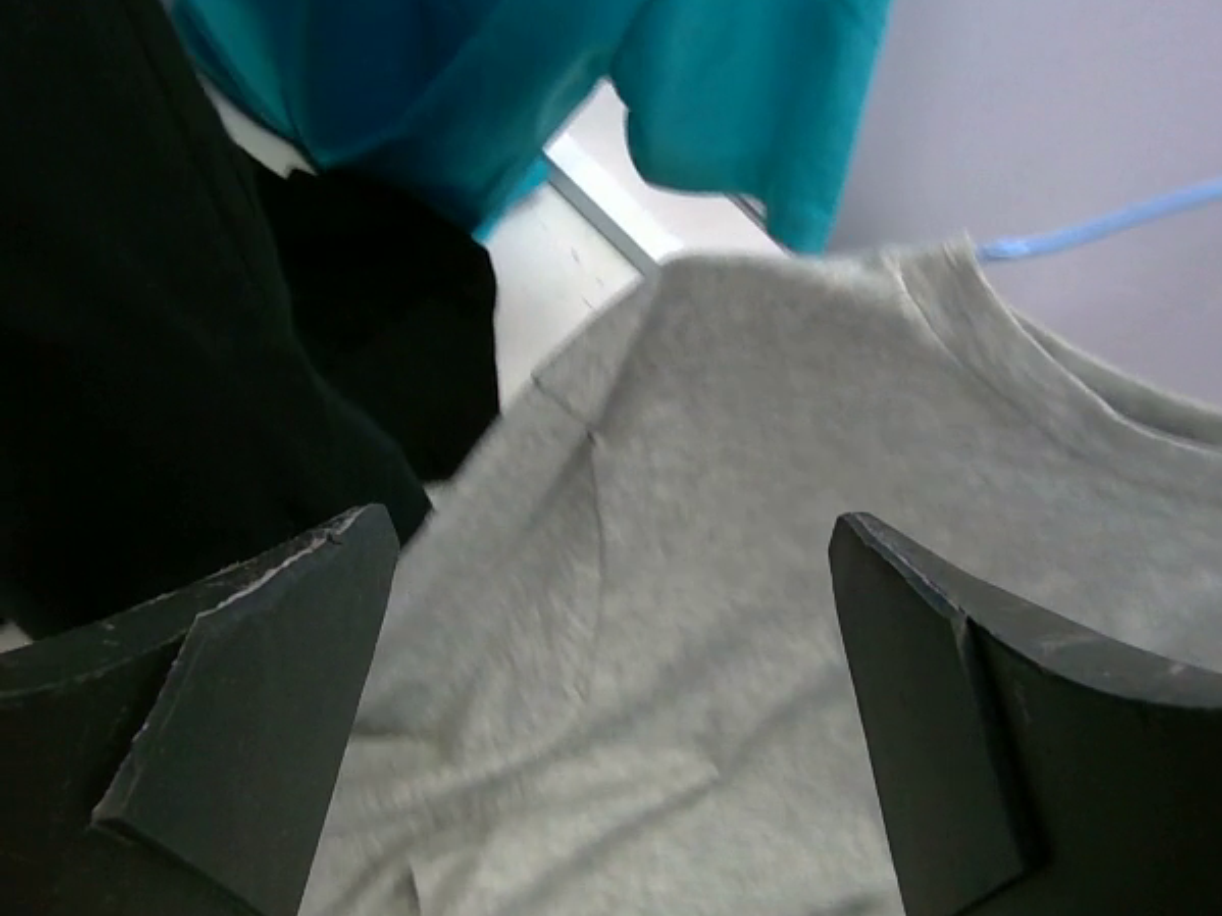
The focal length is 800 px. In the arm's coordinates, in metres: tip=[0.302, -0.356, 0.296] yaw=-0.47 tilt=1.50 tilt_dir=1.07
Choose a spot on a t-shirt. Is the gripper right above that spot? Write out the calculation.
T-shirt: pixel (608, 727)
Spot straight below the gripper: (407, 784)
Gap right in the picture: about 0.079 m
Gap up in the picture: about 0.025 m
Picture right, in the arm's axes = (cos(yaw), sin(yaw)) = (cos(-0.47), sin(-0.47)) = (0.892, -0.453)
Picture up, in the arm's axes = (-sin(yaw), cos(yaw)) = (0.453, 0.892)
Move = gap right * picture right + gap up * picture up = 0.079 * (0.892, -0.453) + 0.025 * (0.453, 0.892) = (0.082, -0.013) m
New position = tip + move = (0.302, -0.356) + (0.082, -0.013) = (0.384, -0.369) m
Distance to move = sqrt(0.082^2 + (-0.013)^2) = 0.083 m
Lined up (within 0.02 m)? 0.083 >= 0.02, so no
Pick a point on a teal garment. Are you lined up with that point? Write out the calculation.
Teal garment: pixel (423, 64)
Spot straight below the gripper: (407, 784)
Gap right in the picture: about -0.064 m
Gap up in the picture: about 0.322 m
Picture right, in the arm's axes = (cos(yaw), sin(yaw)) = (cos(-0.47), sin(-0.47)) = (0.892, -0.453)
Picture up, in the arm's axes = (-sin(yaw), cos(yaw)) = (0.453, 0.892)
Move = gap right * picture right + gap up * picture up = -0.064 * (0.892, -0.453) + 0.322 * (0.453, 0.892) = (0.089, 0.316) m
New position = tip + move = (0.302, -0.356) + (0.089, 0.316) = (0.391, -0.040) m
Distance to move = sqrt(0.089^2 + 0.316^2) = 0.328 m
Lined up (within 0.02 m)? 0.328 >= 0.02, so no
